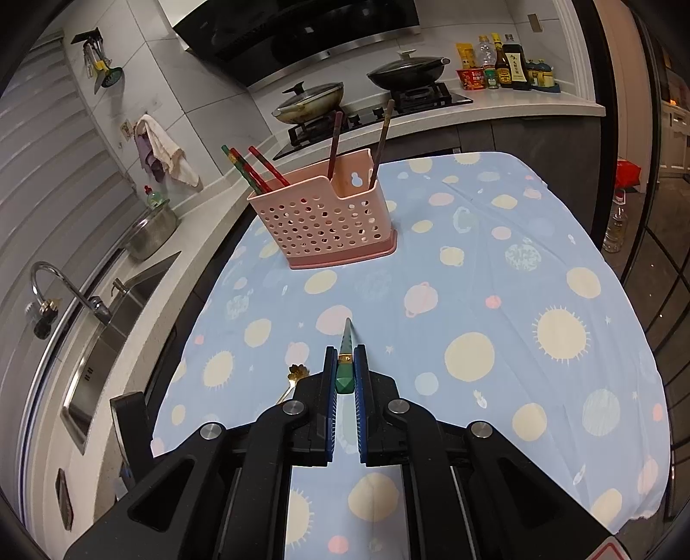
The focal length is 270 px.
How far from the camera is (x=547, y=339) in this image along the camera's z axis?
212 millimetres

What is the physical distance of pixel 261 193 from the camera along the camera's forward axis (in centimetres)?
38.2

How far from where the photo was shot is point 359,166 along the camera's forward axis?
348 mm

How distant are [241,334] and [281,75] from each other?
1.254m

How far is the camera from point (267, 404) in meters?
0.284

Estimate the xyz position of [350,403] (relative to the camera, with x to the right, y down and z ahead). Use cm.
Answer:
(0.4, 11.9, 26.0)

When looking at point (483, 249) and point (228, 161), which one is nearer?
point (483, 249)

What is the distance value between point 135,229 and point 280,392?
0.999 m

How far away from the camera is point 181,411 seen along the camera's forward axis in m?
0.317

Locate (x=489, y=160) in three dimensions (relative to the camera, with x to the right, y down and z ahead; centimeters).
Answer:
(30.8, -28.0, 46.8)

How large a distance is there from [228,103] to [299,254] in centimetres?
100.6

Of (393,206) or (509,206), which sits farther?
(393,206)

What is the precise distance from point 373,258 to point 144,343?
0.432 m

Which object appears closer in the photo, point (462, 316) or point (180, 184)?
point (462, 316)

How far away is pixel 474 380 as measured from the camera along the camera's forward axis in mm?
220

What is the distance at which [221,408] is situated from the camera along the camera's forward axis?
0.988 ft

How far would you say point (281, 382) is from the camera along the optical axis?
0.984ft

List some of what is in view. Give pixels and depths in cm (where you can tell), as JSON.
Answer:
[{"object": "pink perforated utensil holder", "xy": [327, 219], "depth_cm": 35.6}, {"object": "metal colander", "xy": [153, 228], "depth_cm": 74.0}, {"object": "green chopstick", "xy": [346, 357]}, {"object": "sink", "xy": [109, 330]}]
